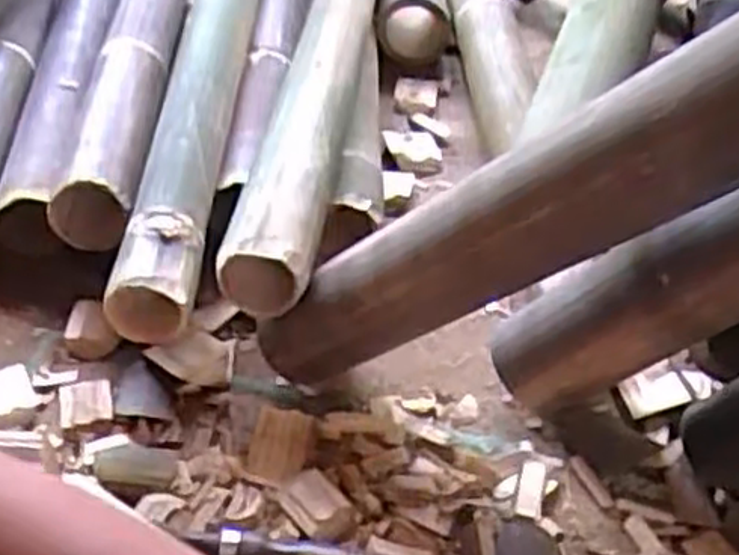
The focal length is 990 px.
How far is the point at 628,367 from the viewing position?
620 millimetres

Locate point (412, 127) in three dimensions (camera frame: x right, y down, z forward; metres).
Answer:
(0.039, -0.139, 0.913)

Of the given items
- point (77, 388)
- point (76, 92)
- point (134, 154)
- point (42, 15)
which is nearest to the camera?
point (77, 388)

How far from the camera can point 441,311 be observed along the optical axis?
59.4 cm

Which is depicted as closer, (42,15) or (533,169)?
(533,169)

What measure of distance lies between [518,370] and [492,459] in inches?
2.34

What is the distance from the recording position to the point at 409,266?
1.865 feet

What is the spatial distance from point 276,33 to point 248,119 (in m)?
0.12

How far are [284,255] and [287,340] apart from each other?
70 mm

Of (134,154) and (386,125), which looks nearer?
(134,154)

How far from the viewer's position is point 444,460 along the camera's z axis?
0.64 metres

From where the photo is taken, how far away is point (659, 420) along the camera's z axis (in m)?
0.68

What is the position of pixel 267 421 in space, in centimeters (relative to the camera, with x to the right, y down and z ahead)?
(-6.7, 9.4, 64.9)

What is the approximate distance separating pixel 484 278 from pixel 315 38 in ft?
1.21

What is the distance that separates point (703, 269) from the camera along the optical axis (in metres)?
0.56

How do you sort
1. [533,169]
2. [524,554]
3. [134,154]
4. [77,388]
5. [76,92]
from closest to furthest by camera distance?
[533,169], [524,554], [77,388], [134,154], [76,92]

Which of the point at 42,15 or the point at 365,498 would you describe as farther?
the point at 42,15

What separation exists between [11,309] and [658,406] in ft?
1.53

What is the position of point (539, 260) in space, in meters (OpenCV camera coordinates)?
(0.091, -0.010, 0.539)

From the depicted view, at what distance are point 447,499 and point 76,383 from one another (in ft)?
0.86

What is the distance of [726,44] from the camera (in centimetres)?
43.5

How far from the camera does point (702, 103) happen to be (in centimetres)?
44.4

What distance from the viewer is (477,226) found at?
53.5cm
